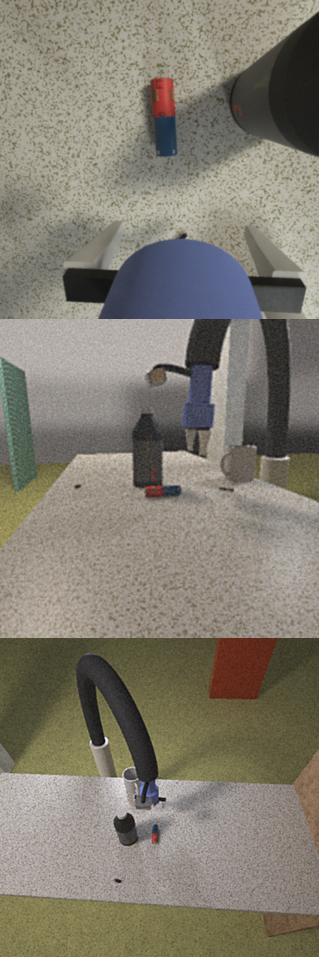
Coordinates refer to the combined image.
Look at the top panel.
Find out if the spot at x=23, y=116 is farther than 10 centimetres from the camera yes
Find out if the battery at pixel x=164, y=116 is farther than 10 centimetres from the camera yes
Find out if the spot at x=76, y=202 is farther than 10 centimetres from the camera yes
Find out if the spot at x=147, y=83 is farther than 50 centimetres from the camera no
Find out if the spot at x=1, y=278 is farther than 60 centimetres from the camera no
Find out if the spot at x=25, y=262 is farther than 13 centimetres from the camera yes
